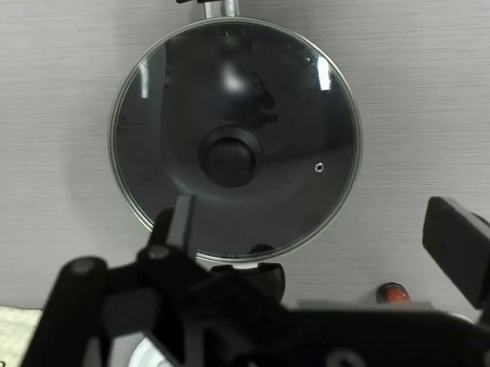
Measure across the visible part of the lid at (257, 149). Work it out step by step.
Real span ≈ 23.9 cm
Edges: (128, 76), (344, 199)
Span in pixels = √((344 − 128)² + (199 − 76)²) = 249 px
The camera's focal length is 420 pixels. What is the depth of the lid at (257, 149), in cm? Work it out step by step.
Depth = focal length × real span ÷ span in pixels = 420 × 23.9 ÷ 249 = 40.3 cm
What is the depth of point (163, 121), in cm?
41.4
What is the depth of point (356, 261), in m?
0.56
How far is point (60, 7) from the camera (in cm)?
48.9
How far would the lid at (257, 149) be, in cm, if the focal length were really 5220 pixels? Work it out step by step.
Depth = focal length × real span ÷ span in pixels = 5220 × 23.9 ÷ 249 = 501.0 cm
